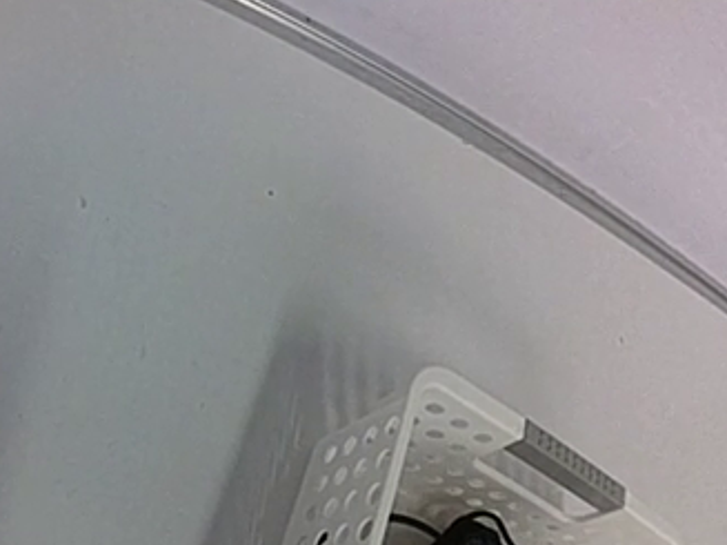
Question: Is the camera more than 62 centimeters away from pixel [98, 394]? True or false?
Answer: False.

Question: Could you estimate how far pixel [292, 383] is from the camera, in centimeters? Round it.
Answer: Pixel [292, 383] sits about 36 centimeters away.

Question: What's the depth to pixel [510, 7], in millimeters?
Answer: Estimated at 504 millimeters.

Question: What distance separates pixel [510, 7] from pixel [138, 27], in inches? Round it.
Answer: I'd say 10 inches.

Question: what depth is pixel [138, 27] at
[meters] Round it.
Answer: It's about 0.40 meters away.

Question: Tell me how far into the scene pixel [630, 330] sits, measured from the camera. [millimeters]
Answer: 570 millimeters, roughly.

